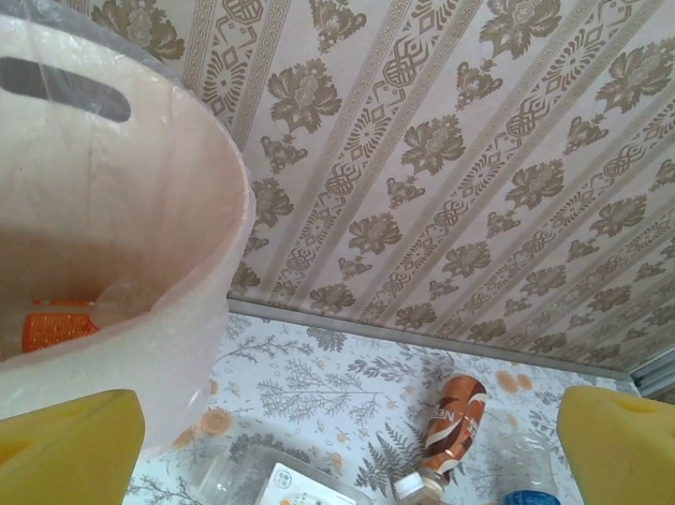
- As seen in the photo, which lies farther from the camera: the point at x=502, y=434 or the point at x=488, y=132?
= point at x=502, y=434
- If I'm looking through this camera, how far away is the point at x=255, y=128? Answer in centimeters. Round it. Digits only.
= 40
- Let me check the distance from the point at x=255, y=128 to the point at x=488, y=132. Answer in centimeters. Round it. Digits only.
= 23
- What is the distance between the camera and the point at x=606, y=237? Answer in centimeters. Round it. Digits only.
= 55
